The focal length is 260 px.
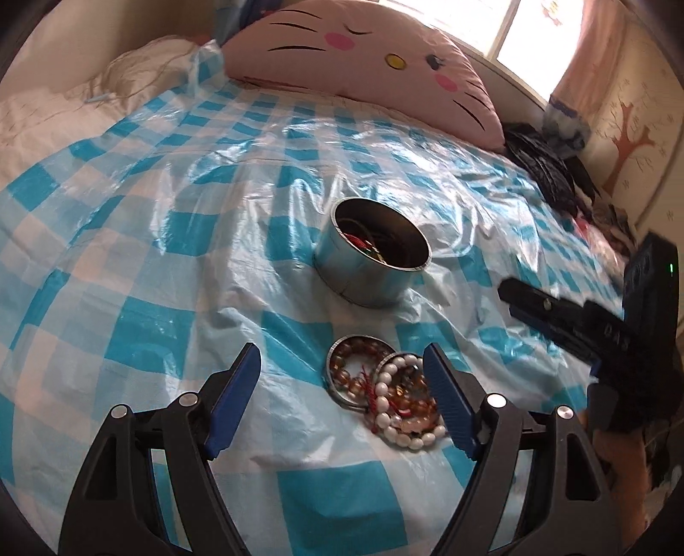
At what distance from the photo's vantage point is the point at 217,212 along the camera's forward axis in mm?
238

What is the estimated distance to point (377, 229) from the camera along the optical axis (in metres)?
0.27

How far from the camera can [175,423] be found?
5.7 cm

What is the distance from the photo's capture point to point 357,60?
2.069 ft

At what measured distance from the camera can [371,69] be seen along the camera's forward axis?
653mm

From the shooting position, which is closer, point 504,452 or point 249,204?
point 504,452

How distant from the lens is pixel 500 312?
27.5 cm

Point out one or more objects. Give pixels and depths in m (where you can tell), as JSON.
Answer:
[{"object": "tree decal", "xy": [629, 141]}, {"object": "blue-and-white checked plastic sheet", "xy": [179, 223], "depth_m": 0.216}, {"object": "sunlit window", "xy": [530, 30]}, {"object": "large pink cat-face cushion", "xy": [367, 56], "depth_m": 0.623}]

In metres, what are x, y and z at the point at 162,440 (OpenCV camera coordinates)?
(-0.055, 0.050, 0.056)

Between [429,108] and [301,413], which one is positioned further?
[429,108]

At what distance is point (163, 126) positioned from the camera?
32.1cm

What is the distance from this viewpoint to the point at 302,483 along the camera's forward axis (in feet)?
0.31

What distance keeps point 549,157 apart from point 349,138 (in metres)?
0.95

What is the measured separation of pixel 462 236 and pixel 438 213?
0.05 meters

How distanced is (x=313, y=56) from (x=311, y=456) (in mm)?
931

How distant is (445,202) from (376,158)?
0.17 metres

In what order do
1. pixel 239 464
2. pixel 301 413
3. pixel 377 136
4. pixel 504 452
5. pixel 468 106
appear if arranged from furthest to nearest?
pixel 468 106, pixel 377 136, pixel 301 413, pixel 239 464, pixel 504 452

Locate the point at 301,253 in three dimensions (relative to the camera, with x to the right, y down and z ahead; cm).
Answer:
(-3.5, -2.3, 23.5)
